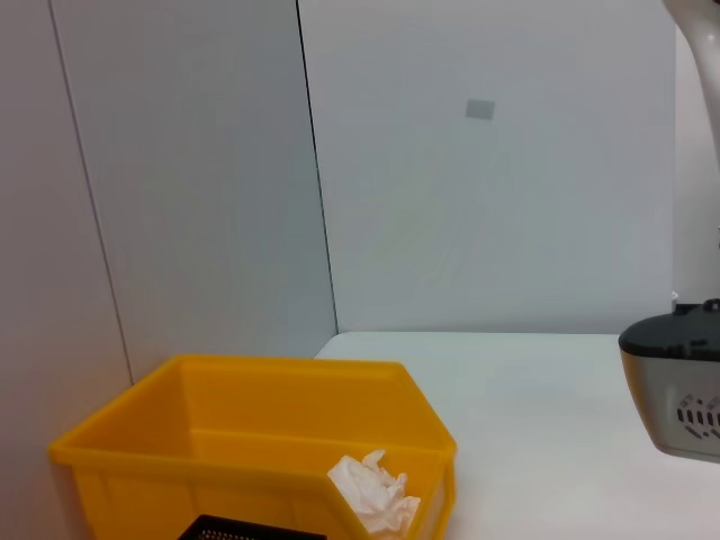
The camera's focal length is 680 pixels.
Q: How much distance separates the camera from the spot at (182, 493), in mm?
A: about 390 mm
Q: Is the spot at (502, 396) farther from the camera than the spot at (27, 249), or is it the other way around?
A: the spot at (502, 396)
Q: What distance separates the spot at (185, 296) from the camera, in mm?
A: about 554 mm
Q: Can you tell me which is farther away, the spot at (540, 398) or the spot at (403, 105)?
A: the spot at (403, 105)
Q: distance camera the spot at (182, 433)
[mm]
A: about 525 mm
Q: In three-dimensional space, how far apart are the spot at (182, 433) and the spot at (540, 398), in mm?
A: about 332 mm
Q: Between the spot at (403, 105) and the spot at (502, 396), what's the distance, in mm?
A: about 348 mm
